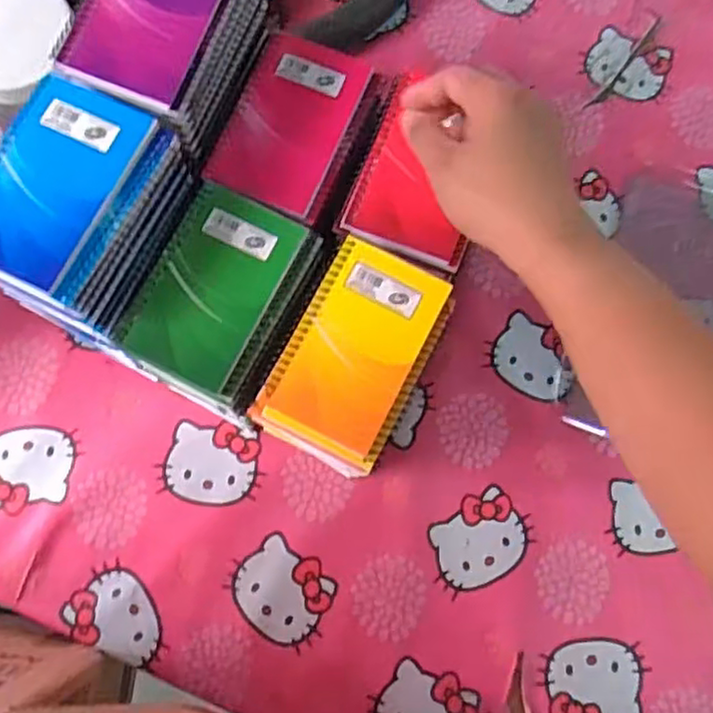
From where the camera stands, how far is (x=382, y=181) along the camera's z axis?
19.36 inches

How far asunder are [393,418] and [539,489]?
0.20 metres

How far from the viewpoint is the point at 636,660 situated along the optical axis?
570 millimetres

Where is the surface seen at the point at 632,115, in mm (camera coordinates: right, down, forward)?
(270, -236, 666)

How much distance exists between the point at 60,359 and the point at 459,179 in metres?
0.42

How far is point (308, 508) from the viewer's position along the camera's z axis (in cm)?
58.4

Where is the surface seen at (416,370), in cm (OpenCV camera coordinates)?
(4.1, 1.0, 46.2)

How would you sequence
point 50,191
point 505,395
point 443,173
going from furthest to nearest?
point 505,395 → point 50,191 → point 443,173

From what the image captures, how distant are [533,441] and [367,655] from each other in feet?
0.75

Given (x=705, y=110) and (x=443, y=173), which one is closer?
(x=443, y=173)

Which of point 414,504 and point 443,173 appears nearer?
point 443,173

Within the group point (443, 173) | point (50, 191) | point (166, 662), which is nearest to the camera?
point (443, 173)

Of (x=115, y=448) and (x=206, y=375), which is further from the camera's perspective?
(x=115, y=448)

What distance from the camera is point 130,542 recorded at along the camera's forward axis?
0.57 m

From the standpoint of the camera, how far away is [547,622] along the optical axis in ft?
1.88

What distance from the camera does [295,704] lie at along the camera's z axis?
0.55 meters

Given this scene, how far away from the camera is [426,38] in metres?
0.67

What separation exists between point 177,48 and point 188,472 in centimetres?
33.6

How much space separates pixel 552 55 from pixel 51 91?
0.47 m

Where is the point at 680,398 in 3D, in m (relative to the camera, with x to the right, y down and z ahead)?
(0.145, 0.019, 0.305)

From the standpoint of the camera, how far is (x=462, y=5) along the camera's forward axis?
2.223 feet

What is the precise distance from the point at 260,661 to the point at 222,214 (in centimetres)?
35.9

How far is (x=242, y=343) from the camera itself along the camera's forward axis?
45.8cm
